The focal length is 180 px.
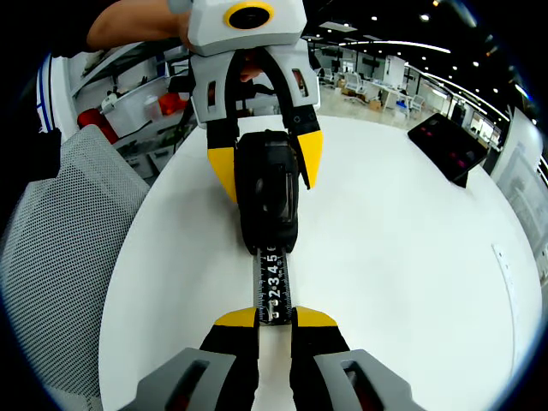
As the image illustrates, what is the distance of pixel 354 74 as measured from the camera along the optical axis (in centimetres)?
301.2

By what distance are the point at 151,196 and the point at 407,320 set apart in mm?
346

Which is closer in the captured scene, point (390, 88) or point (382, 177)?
point (382, 177)

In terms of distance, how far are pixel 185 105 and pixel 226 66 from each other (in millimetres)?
1174

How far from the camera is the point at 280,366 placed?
97 mm

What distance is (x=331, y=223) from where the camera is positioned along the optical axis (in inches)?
7.10

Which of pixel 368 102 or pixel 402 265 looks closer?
pixel 402 265

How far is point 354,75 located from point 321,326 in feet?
16.070

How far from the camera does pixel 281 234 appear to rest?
14.2 centimetres

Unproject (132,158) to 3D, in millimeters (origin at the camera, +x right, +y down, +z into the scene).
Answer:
(-1296, -538, 1193)

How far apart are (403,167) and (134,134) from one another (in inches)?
55.11

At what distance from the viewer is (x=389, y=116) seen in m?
2.662

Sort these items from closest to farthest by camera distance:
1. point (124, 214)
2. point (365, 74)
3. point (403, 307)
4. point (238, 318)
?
point (238, 318), point (403, 307), point (124, 214), point (365, 74)

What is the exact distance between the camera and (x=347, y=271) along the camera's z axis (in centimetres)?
14.5

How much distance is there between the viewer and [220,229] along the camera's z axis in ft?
0.593

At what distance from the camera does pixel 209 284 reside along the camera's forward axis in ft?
0.465

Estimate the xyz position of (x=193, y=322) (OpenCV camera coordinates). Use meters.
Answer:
(-0.067, 0.084, 0.118)

